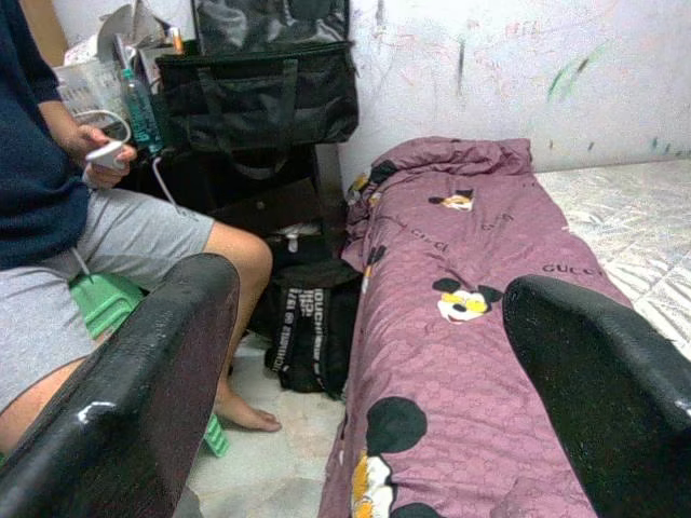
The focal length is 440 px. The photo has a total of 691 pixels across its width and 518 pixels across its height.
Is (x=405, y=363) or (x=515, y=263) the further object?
(x=515, y=263)

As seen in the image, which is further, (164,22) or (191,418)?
(164,22)

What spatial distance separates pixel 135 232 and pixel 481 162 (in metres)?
0.974

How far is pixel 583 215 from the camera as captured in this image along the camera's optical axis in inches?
42.48

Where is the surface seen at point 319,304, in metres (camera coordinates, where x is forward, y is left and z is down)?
(1.145, 0.073, 0.123)

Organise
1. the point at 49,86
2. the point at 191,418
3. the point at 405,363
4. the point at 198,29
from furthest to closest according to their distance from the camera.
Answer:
1. the point at 198,29
2. the point at 49,86
3. the point at 405,363
4. the point at 191,418

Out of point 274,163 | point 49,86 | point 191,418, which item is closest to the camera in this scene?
point 191,418

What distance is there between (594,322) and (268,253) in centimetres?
87.7

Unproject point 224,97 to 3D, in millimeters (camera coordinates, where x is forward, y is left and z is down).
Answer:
(977, 274, -358)

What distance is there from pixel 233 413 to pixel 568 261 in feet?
2.691

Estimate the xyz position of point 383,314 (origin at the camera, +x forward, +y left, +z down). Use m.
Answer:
(0.801, -0.067, 0.104)

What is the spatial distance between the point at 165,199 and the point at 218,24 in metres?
0.583

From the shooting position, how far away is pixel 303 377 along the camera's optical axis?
1183 millimetres

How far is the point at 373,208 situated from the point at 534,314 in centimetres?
128.2

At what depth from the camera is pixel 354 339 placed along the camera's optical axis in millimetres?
1048

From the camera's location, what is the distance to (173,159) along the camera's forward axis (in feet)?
3.442

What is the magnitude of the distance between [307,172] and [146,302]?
3.435 ft

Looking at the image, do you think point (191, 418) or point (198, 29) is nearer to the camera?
point (191, 418)

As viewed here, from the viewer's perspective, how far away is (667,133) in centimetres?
133.9

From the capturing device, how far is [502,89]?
132.1 cm

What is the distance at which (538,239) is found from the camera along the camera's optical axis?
0.932 meters

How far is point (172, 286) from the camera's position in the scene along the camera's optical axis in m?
0.081

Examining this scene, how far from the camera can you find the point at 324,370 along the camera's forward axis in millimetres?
1155
